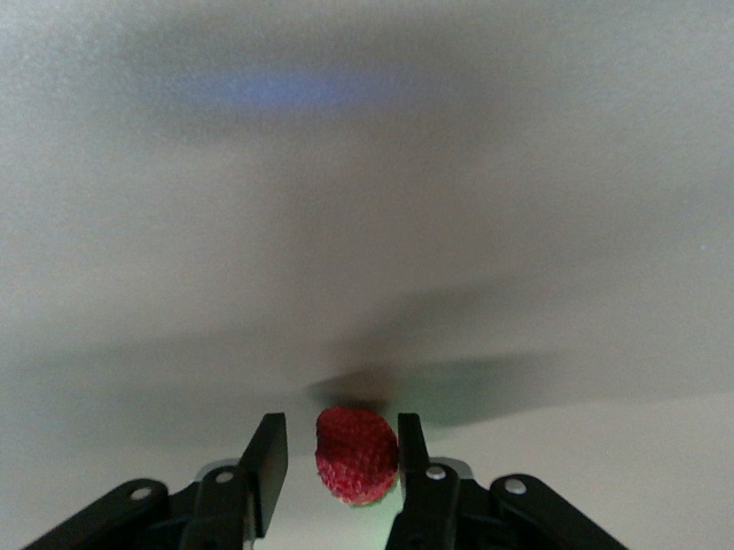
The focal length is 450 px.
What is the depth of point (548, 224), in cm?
11.8
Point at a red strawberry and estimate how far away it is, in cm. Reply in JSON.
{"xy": [358, 444], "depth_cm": 14.0}
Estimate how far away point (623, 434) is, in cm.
16.4
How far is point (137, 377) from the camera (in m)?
0.17
